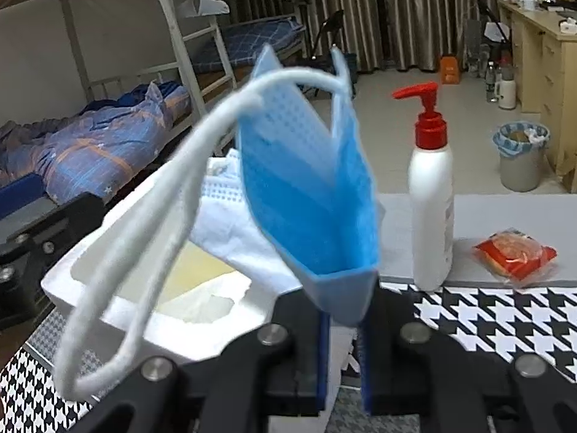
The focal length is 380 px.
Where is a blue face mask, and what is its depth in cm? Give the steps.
Location: (308, 181)
Edges: (249, 208), (372, 181)
Apparent size = sqrt((372 - 249)^2 + (208 - 181)^2) = 126 px
Actual size ≈ 2.8 cm
Depth = focal length * actual size / apparent size = 380 * 2.8 / 126 = 8.4 cm
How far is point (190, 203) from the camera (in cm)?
9.8
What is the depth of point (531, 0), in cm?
215.3
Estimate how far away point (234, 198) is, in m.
0.15
